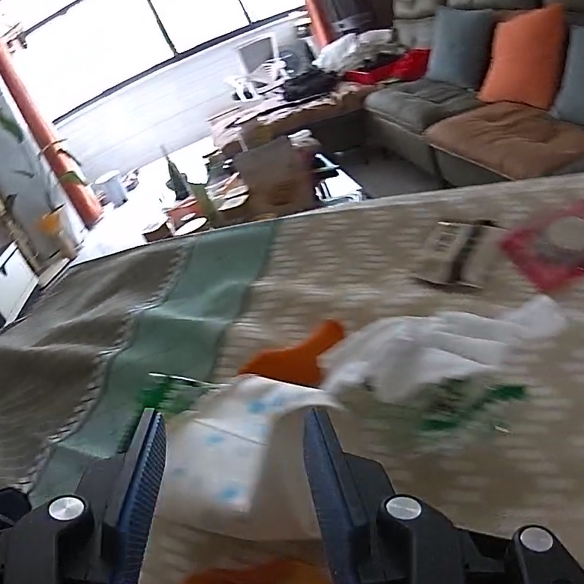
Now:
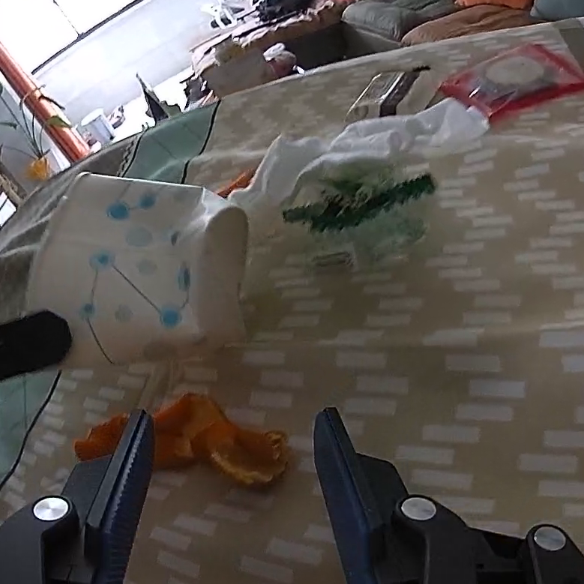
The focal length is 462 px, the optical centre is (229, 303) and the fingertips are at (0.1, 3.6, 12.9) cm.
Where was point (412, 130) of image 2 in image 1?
[513, 335]
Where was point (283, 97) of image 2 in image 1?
[347, 230]
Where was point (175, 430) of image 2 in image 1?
out of view
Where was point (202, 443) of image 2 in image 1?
out of view
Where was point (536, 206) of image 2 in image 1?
out of view
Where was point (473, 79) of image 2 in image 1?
[532, 237]
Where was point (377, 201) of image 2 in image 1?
[478, 405]
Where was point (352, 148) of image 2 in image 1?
[457, 348]
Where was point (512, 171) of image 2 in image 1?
[570, 351]
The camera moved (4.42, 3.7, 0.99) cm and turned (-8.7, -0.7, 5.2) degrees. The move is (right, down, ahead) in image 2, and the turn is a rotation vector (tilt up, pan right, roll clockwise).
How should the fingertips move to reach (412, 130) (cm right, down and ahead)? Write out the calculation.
Same point in image 1: (513, 335)
Lens distortion: too large to triangulate
Depth by eye ≈ 13.2 cm
Right of the camera ≈ 5.9 cm
Down from the camera ≈ -5.5 cm
From the fingertips = (right, down, depth) − fingertips = (5.9, -5.5, 13.2) − (0.1, 3.6, 12.9) = (5.8, -9.1, 0.3) cm
Between the fingers? no
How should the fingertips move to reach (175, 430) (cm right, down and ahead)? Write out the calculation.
Same point in image 1: out of view, so can't triangulate
Depth by eye ≈ 15.0 cm
Right of the camera = (x − centre x) × depth ÷ focal length = (175 − 229) × 15.0 ÷ 462 = -1.8 cm
Down from the camera = (y − centre y) × depth ÷ focal length = (430 − 303) × 15.0 ÷ 462 = 4.1 cm
From the fingertips = (right, down, depth) − fingertips = (-1.8, 4.1, 15.0) − (0.1, 3.6, 12.9) = (-1.9, 0.5, 2.1) cm
Between the fingers? no
